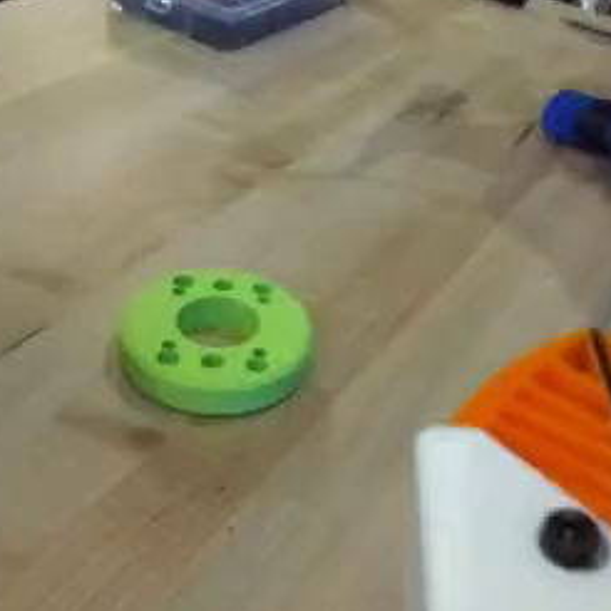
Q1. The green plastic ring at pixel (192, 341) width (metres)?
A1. 0.086 m or so.

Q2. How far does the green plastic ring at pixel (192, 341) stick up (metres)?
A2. It stands 0.020 m high.

